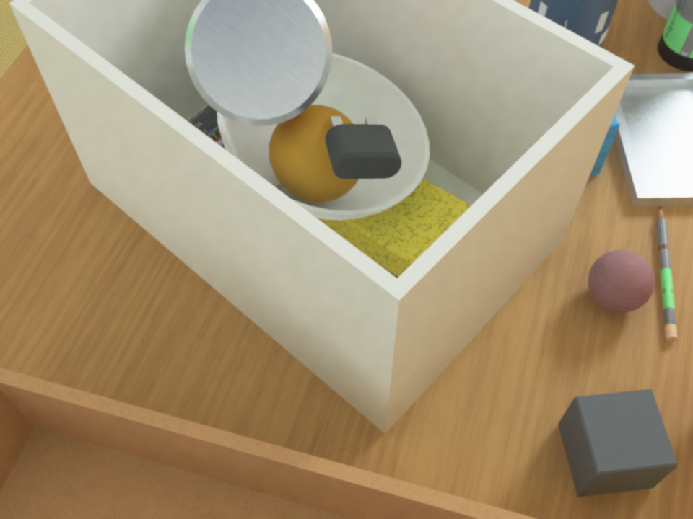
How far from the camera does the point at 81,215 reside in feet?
1.917

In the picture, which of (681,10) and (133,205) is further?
(681,10)

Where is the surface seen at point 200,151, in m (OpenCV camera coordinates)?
(-0.075, -0.056, 0.399)

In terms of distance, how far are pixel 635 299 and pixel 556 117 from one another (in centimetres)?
13.1

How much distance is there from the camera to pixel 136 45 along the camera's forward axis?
54.3 cm

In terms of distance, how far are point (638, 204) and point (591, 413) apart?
0.203 meters

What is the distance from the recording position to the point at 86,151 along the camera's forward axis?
550 millimetres

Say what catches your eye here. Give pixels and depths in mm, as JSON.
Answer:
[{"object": "can", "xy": [258, 58], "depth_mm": 447}, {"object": "pen", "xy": [666, 278], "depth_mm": 544}]

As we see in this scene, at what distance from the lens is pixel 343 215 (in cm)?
48.2

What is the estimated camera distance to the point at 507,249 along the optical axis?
45.1cm

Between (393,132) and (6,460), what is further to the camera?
(393,132)

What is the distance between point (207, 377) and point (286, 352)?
54mm

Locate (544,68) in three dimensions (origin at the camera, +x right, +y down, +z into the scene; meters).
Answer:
(0.118, -0.114, 0.464)

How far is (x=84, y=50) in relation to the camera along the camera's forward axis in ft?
1.431

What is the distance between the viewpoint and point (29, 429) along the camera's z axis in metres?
0.487

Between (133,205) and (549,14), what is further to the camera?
(549,14)

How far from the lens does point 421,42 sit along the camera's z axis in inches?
20.69

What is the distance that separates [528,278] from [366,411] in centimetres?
15.6
